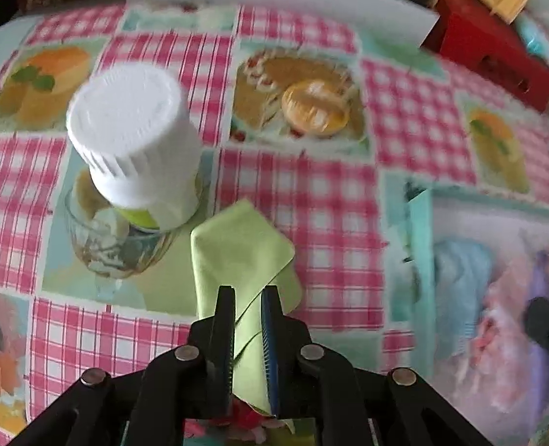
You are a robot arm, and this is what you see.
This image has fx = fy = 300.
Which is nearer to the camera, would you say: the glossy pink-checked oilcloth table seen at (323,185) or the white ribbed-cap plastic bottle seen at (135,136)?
white ribbed-cap plastic bottle
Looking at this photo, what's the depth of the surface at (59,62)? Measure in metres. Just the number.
0.206
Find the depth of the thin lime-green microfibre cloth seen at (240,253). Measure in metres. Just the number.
0.189
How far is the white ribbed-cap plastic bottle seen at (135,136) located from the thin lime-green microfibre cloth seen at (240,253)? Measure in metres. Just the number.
0.109
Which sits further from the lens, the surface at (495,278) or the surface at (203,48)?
surface at (203,48)
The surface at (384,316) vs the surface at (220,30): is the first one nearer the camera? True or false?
True.
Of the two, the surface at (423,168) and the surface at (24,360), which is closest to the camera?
surface at (24,360)
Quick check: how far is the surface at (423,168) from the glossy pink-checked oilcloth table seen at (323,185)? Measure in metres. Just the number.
0.100
